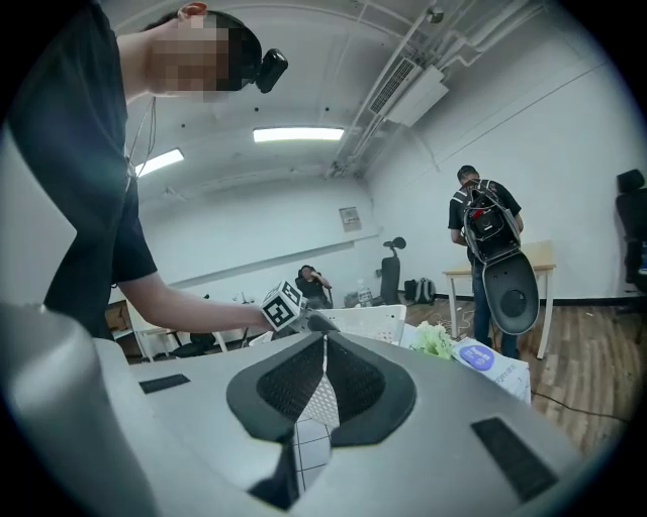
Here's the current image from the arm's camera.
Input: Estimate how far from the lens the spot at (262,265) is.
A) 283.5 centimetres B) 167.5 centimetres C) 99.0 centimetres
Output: A
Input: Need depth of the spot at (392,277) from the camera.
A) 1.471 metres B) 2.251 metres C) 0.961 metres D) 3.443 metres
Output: A
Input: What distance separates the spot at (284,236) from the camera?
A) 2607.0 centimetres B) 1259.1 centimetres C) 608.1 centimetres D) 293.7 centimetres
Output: D
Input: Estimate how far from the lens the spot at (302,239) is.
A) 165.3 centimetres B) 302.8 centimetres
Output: B
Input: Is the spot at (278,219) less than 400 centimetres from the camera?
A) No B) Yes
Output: B
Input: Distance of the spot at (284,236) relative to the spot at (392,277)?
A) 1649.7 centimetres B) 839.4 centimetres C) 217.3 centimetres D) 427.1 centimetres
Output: C
